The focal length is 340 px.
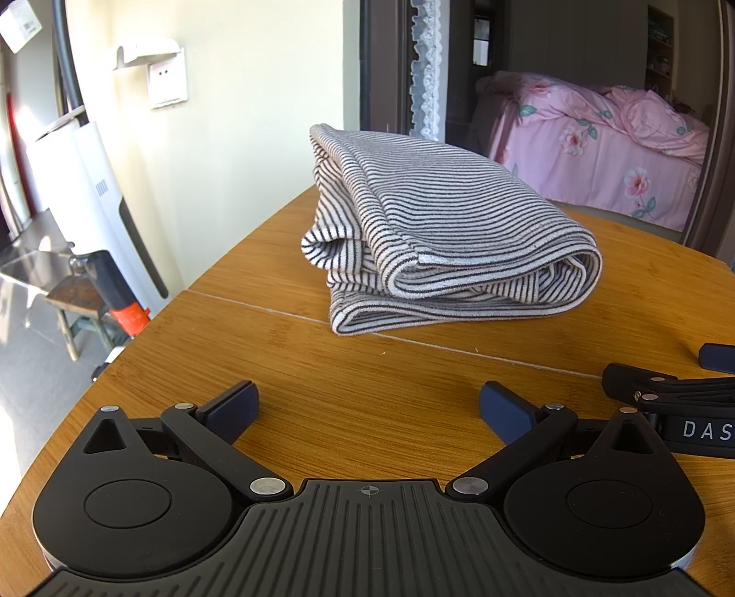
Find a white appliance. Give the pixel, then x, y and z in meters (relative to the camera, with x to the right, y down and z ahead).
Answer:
[92,198], at (-0.478, -0.184, 0.431)

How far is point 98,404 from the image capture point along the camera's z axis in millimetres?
146

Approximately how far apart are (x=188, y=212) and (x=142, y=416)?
63.4cm

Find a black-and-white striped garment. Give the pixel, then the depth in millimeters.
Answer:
(441, 230), 175 millimeters

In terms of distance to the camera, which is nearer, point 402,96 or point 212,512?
point 212,512

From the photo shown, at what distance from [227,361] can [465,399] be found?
0.127 metres

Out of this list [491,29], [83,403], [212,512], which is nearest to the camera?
[212,512]

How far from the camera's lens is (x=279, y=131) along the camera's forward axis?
50.5 cm

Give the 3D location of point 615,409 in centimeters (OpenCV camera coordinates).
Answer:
(13.4, 5.7, 14.5)

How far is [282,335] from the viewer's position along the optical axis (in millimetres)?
194

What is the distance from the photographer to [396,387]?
0.544ft

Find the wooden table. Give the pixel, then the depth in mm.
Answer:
(368, 377), 171 mm

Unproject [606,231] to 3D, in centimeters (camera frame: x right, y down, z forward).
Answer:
(26.8, -8.2, 31.6)

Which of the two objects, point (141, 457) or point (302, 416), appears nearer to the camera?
point (141, 457)

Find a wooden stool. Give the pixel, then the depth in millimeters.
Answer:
(76, 299), 685 millimeters

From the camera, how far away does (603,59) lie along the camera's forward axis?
1973mm

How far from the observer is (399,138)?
0.825 feet

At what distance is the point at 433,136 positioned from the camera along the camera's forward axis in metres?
0.757

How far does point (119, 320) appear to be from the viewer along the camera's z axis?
0.601 m

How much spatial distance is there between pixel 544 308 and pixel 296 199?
27.1cm

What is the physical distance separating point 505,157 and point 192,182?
0.963 m
